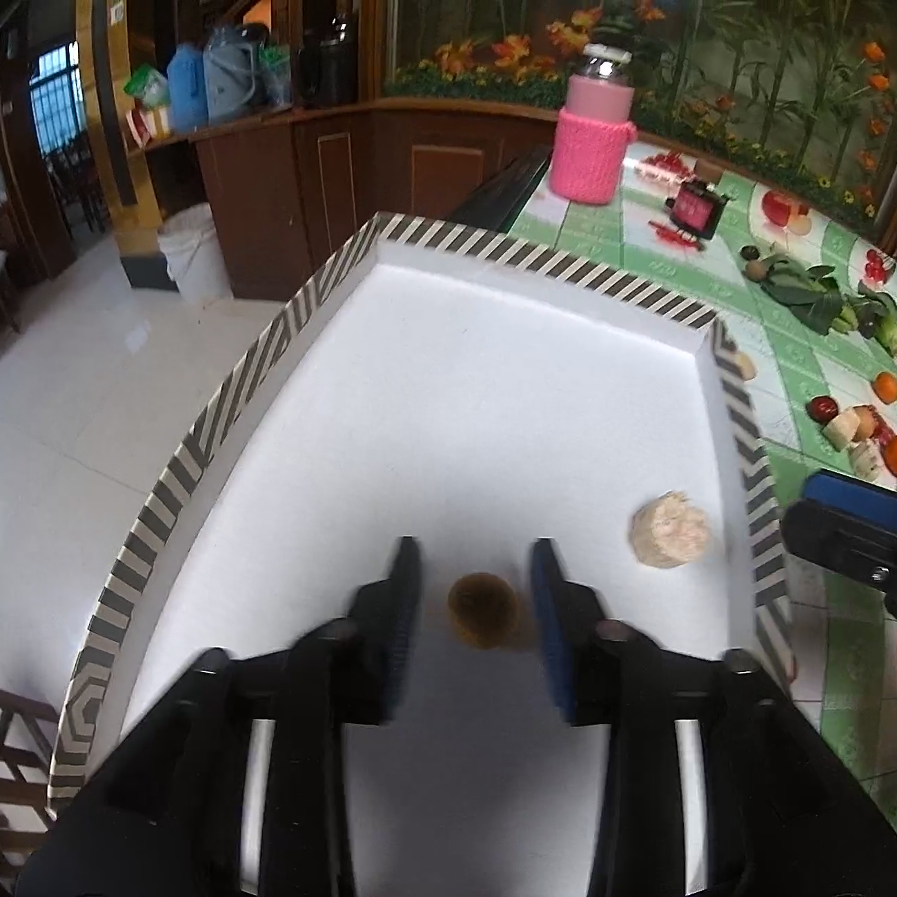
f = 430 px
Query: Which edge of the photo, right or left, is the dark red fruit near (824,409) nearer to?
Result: right
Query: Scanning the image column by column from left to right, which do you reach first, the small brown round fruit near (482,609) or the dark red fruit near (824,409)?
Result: the small brown round fruit
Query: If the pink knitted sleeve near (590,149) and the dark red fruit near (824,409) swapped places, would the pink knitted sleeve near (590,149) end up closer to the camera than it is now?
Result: yes
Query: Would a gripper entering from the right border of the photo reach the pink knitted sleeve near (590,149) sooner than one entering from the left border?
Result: yes
